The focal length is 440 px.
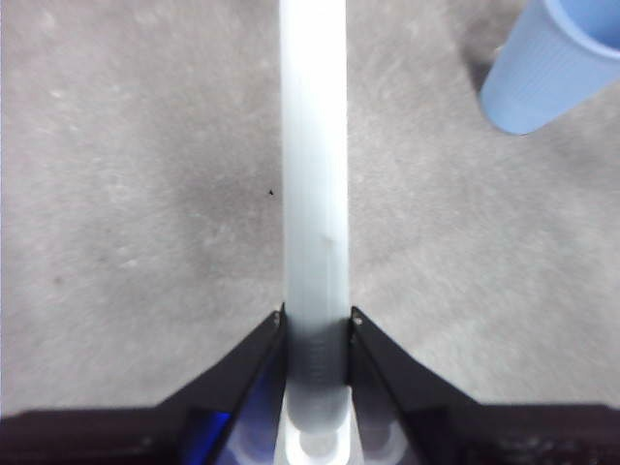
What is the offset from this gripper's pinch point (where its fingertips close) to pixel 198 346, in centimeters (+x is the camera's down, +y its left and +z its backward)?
(4.1, 7.6, -15.3)

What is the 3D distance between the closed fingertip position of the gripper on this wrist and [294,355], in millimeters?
9

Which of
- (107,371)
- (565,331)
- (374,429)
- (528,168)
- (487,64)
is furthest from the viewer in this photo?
(487,64)

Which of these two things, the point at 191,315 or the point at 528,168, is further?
the point at 528,168

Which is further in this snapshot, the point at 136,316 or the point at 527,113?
the point at 527,113

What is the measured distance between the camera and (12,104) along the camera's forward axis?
31.2cm

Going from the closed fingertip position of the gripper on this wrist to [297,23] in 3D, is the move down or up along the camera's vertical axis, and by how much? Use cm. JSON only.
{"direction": "up", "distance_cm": 8.3}

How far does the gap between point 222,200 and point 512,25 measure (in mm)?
294

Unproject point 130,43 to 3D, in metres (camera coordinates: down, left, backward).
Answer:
(-0.145, 0.142, -0.337)

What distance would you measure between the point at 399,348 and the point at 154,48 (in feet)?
1.057

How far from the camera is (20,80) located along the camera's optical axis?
0.318 m

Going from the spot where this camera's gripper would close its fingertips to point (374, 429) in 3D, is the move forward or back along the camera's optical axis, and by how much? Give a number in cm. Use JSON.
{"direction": "back", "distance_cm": 2.4}

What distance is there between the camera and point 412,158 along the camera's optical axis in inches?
13.17

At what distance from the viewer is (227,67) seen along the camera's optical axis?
34.0cm

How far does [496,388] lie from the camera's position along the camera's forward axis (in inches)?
11.41

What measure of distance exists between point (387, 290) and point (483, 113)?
0.551 feet

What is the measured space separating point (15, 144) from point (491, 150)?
346 millimetres

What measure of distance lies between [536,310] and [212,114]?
0.271 metres

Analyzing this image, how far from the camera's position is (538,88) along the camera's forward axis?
29.2 centimetres

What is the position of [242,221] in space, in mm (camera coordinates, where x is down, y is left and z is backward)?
(-8, 52, -305)

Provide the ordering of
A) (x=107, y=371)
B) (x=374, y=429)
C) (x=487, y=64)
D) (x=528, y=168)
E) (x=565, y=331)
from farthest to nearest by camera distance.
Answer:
1. (x=487, y=64)
2. (x=528, y=168)
3. (x=565, y=331)
4. (x=107, y=371)
5. (x=374, y=429)

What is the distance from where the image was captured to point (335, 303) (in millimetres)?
116

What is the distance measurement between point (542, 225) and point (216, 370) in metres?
0.305

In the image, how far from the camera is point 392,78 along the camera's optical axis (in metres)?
0.354

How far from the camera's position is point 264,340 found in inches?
4.22

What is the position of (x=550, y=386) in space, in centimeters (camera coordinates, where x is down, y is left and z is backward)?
(10.2, -15.5, -29.4)

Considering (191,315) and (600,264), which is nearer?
(191,315)
